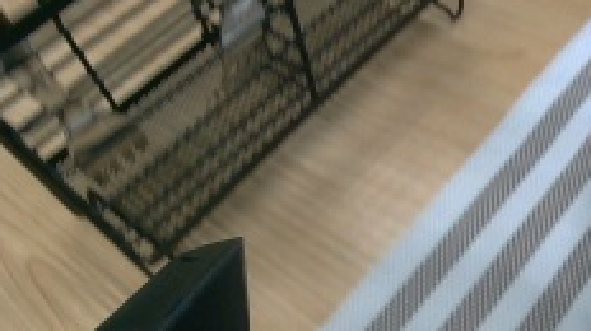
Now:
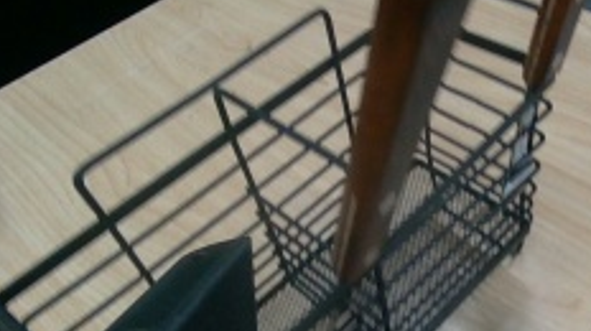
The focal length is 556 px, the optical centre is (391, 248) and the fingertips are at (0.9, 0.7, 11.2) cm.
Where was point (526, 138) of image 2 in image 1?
out of view
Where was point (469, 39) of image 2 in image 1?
out of view
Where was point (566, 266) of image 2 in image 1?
[509, 23]
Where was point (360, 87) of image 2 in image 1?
out of view
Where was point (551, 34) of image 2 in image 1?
out of view
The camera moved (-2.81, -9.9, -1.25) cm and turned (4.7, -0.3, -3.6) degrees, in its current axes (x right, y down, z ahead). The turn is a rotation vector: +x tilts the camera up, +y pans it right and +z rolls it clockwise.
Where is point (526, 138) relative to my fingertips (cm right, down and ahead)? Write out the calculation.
Match in image 1: out of view, so can't triangulate
Estimated depth ~ 22.1 cm
Right of the camera = (x - centre x) * depth / focal length = (526 - 391) * 22.1 / 556 = 5.4 cm
Down from the camera = (y - centre y) * depth / focal length = (138 - 248) * 22.1 / 556 = -4.4 cm
Offset = (right, down, depth) - fingertips = (5.4, -4.4, 22.1) - (0.9, 0.7, 11.2) = (4.5, -5.1, 10.9) cm
Is that point where the fingertips would close? no
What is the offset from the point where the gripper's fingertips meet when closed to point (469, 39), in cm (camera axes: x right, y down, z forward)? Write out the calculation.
Match in image 1: out of view, so can't triangulate
Estimated depth ~ 22.9 cm
Right of the camera = (x - centre x) * depth / focal length = (469 - 391) * 22.9 / 556 = 3.2 cm
Down from the camera = (y - centre y) * depth / focal length = (39 - 248) * 22.9 / 556 = -8.6 cm
Offset = (right, down, depth) - fingertips = (3.2, -8.6, 22.9) - (0.9, 0.7, 11.2) = (2.3, -9.3, 11.7) cm
Is that point where the fingertips would close? no
